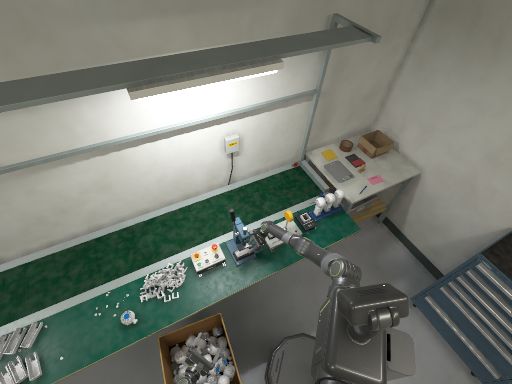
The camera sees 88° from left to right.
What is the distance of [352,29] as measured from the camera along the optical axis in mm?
1370

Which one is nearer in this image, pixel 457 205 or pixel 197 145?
pixel 197 145

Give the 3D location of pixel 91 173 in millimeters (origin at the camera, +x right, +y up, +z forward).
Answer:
(-947, 107, 1539)

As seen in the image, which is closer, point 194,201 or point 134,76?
point 134,76

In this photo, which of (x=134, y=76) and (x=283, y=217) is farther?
(x=283, y=217)

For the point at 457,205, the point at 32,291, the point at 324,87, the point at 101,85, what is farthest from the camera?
the point at 457,205

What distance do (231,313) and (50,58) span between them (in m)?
2.037

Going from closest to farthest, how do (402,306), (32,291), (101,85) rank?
(402,306)
(101,85)
(32,291)

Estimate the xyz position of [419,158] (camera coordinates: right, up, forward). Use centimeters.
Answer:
(139.3, 28.5, 227.6)

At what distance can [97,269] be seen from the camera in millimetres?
1656

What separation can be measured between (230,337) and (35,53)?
2115mm

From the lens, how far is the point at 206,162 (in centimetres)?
190.9

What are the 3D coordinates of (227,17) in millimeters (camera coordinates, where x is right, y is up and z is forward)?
(-137, 842, 1289)

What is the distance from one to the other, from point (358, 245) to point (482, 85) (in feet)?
5.356

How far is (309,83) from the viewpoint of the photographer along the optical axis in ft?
6.030

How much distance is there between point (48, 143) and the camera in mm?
1311

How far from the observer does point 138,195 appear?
1.827 metres

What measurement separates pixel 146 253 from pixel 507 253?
2.251m

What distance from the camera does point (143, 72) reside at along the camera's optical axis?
38.78 inches

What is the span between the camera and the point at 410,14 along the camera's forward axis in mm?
1826

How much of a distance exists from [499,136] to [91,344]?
2.713 m

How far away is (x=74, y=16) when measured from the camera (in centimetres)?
102.7

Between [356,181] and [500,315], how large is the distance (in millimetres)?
1198
